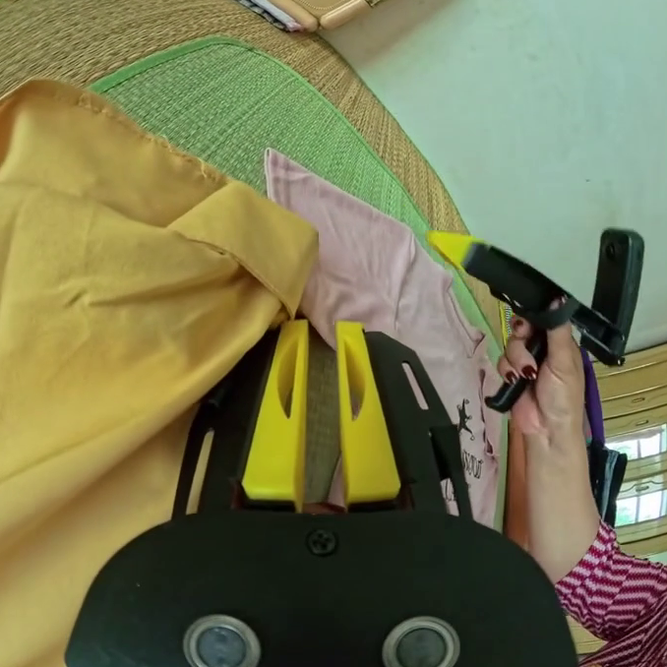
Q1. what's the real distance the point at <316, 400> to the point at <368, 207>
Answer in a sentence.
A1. That's roughly 20.7 centimetres.

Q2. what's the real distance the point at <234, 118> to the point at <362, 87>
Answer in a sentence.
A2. That's roughly 39.2 centimetres.

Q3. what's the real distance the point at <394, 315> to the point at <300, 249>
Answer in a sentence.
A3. That's roughly 15.7 centimetres.

